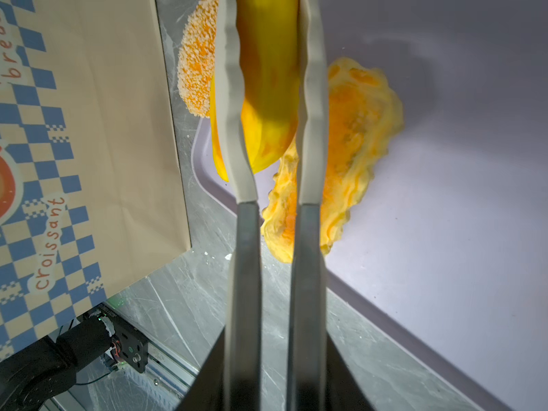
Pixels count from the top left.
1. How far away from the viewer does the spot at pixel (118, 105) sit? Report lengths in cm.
Approx. 20.6 cm
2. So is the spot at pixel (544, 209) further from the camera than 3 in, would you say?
Yes
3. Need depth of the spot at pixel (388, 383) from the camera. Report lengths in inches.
Approx. 8.7 in
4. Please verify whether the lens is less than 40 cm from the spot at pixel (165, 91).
Yes
